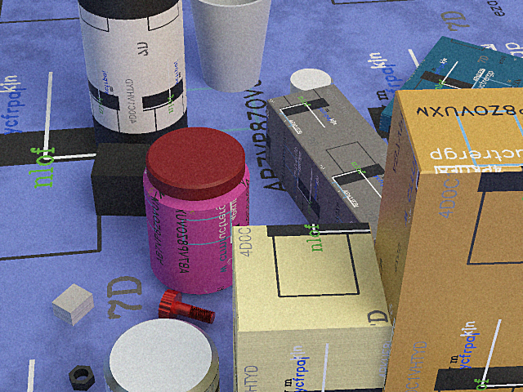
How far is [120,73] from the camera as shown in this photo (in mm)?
778

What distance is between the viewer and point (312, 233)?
46.1cm

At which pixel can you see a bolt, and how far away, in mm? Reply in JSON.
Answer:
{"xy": [176, 307], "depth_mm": 693}

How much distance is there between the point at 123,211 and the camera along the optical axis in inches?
31.14

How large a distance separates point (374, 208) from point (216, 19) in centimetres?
28.2

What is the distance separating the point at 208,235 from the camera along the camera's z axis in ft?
2.224

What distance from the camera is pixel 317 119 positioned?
2.585ft

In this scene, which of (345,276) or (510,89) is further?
(345,276)

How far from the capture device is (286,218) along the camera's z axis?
2.609ft

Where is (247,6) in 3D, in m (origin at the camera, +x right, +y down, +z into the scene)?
(-0.014, -0.179, 0.867)

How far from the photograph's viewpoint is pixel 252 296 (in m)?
0.427

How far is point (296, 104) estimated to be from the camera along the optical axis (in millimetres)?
804

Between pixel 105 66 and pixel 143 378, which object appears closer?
pixel 143 378

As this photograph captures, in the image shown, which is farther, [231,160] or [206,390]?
[231,160]

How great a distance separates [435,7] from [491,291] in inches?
29.13

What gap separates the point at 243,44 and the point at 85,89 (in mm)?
173

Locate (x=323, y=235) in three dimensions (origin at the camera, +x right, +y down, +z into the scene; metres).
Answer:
(0.031, 0.020, 0.460)

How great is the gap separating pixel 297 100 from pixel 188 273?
19.9 centimetres
